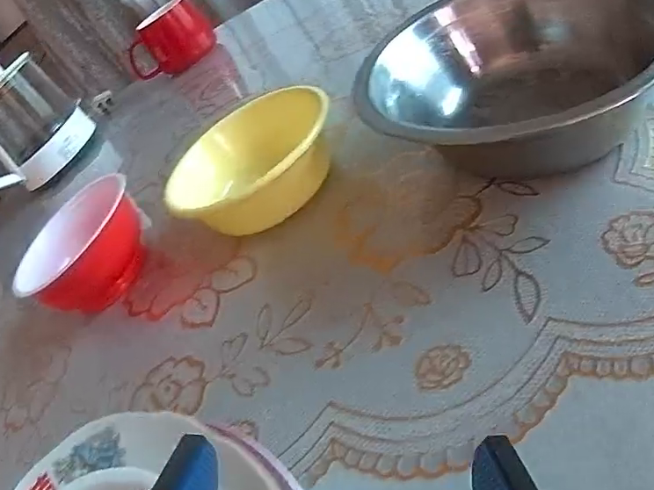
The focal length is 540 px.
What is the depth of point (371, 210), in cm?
28.2
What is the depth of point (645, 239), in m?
0.192
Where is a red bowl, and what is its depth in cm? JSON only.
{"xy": [83, 260], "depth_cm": 31.0}
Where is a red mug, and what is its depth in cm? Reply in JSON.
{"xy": [177, 33], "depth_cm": 61.0}
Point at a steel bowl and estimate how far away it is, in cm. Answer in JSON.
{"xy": [528, 74], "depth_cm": 26.6}
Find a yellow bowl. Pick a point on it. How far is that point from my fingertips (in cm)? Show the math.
Where the fingertips would meet: pixel (345, 450), depth ≈ 12.9 cm
Yellow bowl: pixel (274, 172), depth ≈ 27.7 cm
Ahead = object depth − fingertip depth = 27.7 − 12.9 = 14.8 cm
Right of the fingertips ≈ -3.6 cm
Down from the fingertips ≈ -10.5 cm
Straight-line distance = √(ahead² + right² + down²) = √(14.8² + (-3.6)² + (-10.5)²) = 18.5 cm
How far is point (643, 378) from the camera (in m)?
0.161
